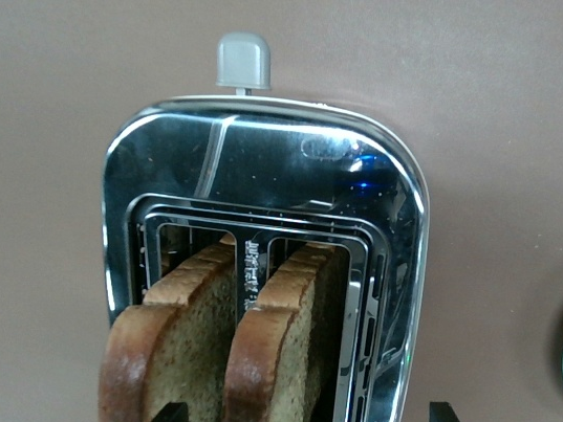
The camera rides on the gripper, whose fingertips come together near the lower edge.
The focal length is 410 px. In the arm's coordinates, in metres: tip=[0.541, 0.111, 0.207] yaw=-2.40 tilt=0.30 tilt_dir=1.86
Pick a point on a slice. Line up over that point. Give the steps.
Slice: pixel (284, 353)
Spot straight below the gripper: (326, 347)
Error right in the picture ≈ -0.010 m
Error up in the picture ≈ 0.024 m
Picture right, in the arm's axes = (cos(yaw), sin(yaw)) = (cos(-2.40), sin(-2.40)) = (-0.737, -0.675)
Picture up, in the arm's axes = (-sin(yaw), cos(yaw)) = (0.675, -0.737)
Move = error right × picture right + error up × picture up = -0.010 × (-0.737, -0.675) + 0.024 × (0.675, -0.737) = (0.024, -0.011) m
New position = tip + move = (0.541, 0.111) + (0.024, -0.011) = (0.565, 0.100) m
Length of the move = √(0.024² + (-0.011)²) = 0.026 m
Lined up to begin with (within 0.02 m)? 0.026 ≥ 0.02, so no
